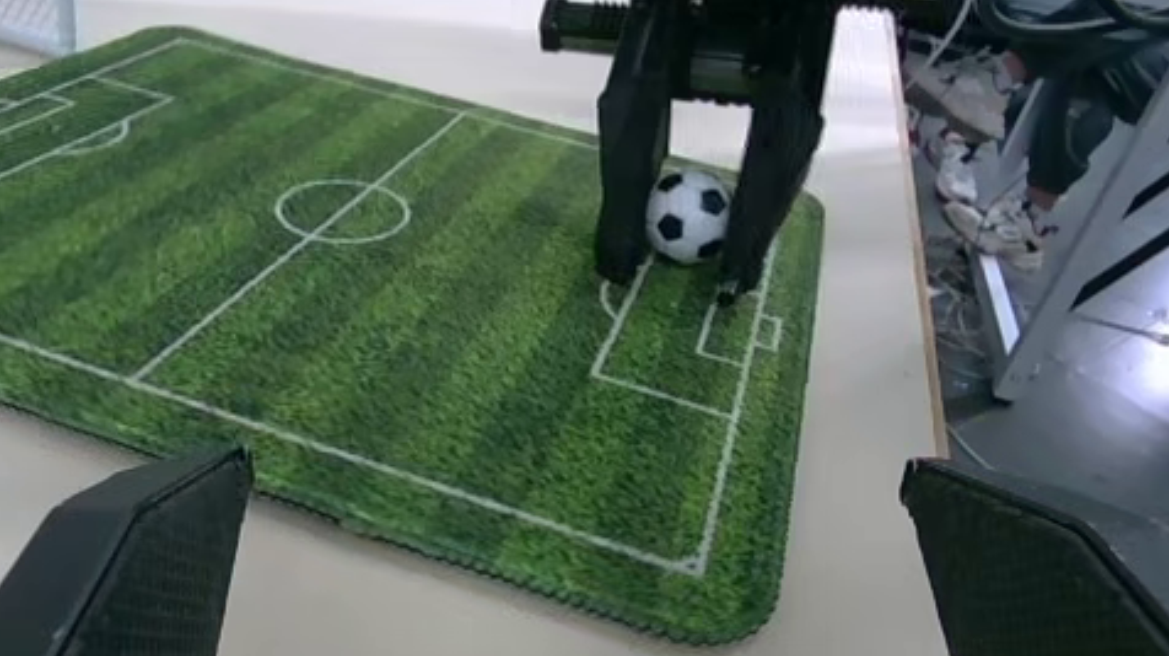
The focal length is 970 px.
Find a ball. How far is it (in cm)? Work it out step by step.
Location: (688, 217)
Edges: (687, 168), (687, 264)
Apparent size = 264 - 168 = 96 px
Physical size: about 2.5 cm
Depth = focal length * physical size / apparent size = 970 * 2.5 / 96 = 25.3 cm
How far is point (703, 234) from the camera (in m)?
0.254
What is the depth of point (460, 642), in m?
0.151
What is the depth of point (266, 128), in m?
0.292
